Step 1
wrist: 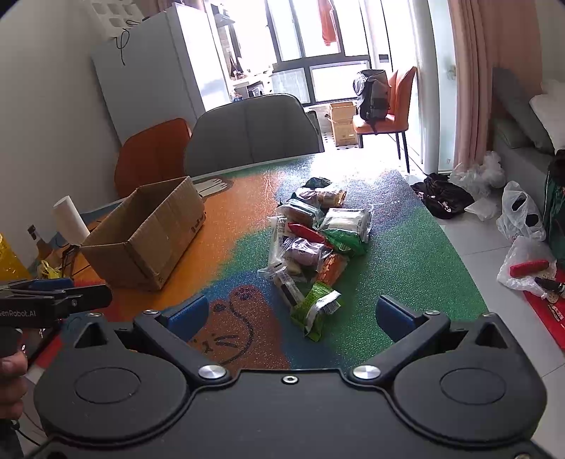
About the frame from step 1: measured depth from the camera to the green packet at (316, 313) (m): 0.270
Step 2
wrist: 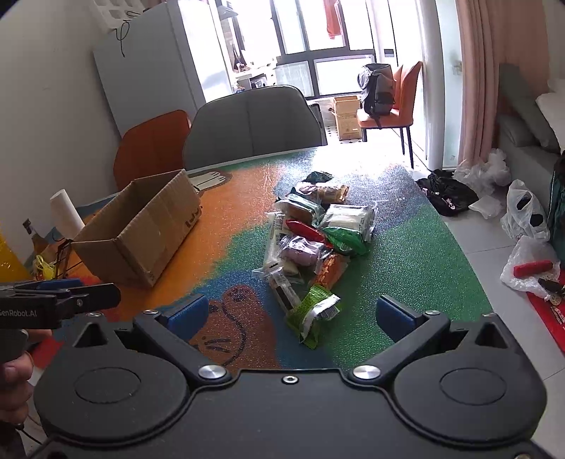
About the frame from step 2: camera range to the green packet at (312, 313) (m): 0.253
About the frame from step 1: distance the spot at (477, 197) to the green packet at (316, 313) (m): 1.822
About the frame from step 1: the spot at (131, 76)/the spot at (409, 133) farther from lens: spot at (409, 133)
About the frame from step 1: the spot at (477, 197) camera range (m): 1.507
